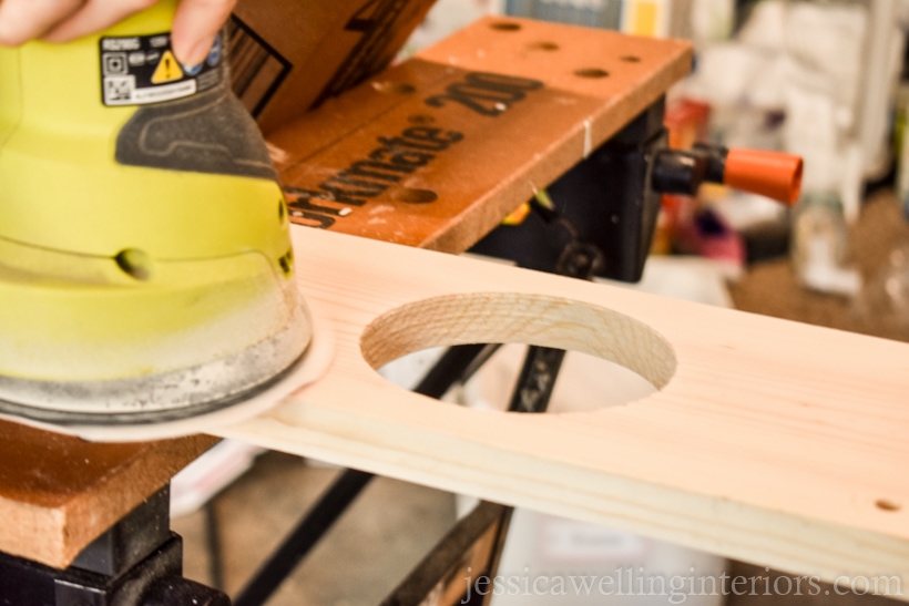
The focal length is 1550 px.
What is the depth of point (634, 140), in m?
0.81
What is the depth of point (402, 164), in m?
0.69
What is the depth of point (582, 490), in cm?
47.2
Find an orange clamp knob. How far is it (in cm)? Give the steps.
Pixel: (765, 173)
Endpoints: (726, 164), (800, 182)
Apparent span = √((800 − 726)² + (182 − 164)²) = 76 px
Actual span ≈ 3.5 cm
Distance = focal length × actual span ÷ apparent span = 1550 × 3.5 ÷ 76 = 71.4 cm
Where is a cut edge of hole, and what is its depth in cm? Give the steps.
Pixel: (520, 330)
Endpoints: (371, 321), (671, 343)
Apparent span = √((671 − 371)² + (343 − 321)²) = 301 px
Actual span ≈ 10.9 cm
Distance = focal length × actual span ÷ apparent span = 1550 × 10.9 ÷ 301 = 56.1 cm
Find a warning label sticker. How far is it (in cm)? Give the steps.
Pixel: (153, 71)
Endpoints: (101, 70), (223, 71)
Apparent span = √((223 − 101)² + (71 − 70)²) = 122 px
Actual span ≈ 3.7 cm
Distance = focal length × actual span ÷ apparent span = 1550 × 3.7 ÷ 122 = 47.0 cm
